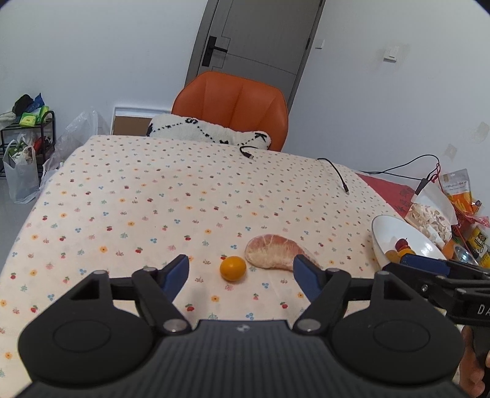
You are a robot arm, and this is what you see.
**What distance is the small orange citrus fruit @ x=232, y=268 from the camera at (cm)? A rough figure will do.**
~20 cm

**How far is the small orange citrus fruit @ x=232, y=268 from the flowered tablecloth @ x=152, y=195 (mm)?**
~153 mm

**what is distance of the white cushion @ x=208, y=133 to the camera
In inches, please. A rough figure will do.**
~32 in

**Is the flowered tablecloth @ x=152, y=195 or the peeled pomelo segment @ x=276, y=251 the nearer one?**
The peeled pomelo segment

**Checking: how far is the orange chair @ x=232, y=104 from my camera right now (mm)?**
~886 mm

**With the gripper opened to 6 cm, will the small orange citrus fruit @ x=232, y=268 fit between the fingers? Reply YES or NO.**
YES

